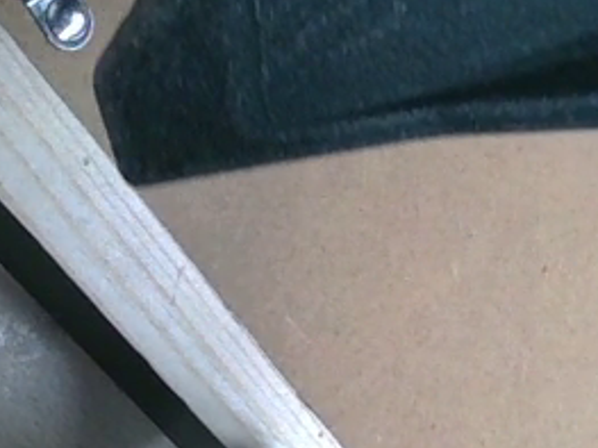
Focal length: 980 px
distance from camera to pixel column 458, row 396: 19.5 centimeters
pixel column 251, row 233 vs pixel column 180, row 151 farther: pixel column 251, row 233
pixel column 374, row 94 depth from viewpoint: 8.5 centimeters
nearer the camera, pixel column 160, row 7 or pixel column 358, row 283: pixel column 160, row 7
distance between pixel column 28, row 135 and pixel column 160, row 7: 4.7 centimeters
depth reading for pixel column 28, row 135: 11.9 centimeters
